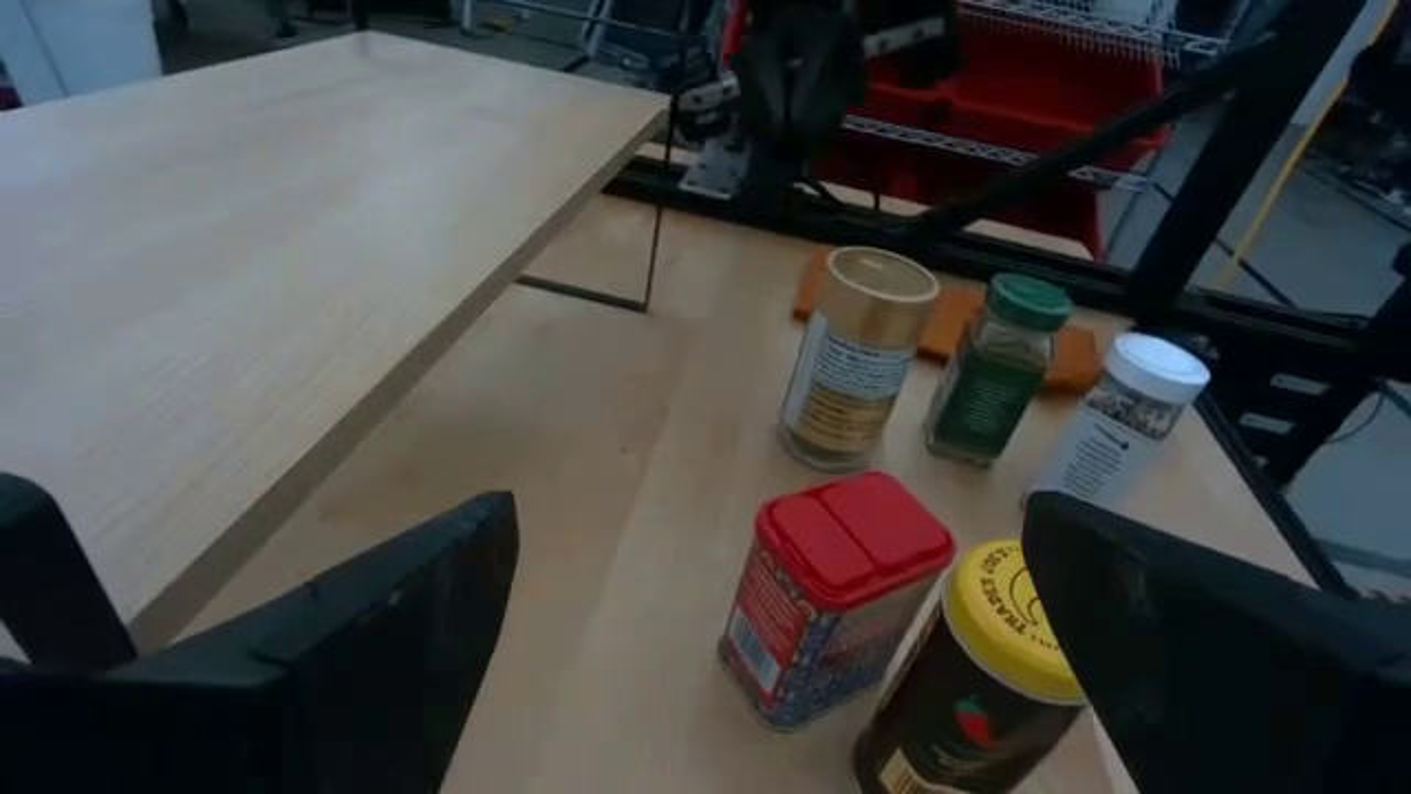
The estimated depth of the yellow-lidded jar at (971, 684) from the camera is 20 centimeters.
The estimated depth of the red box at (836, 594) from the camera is 23 centimeters.
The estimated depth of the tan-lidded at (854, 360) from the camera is 36 centimeters.
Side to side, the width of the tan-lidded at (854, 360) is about 6 centimeters.
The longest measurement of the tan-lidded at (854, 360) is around 12 centimeters.
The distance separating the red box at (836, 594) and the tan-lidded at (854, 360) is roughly 16 centimeters.
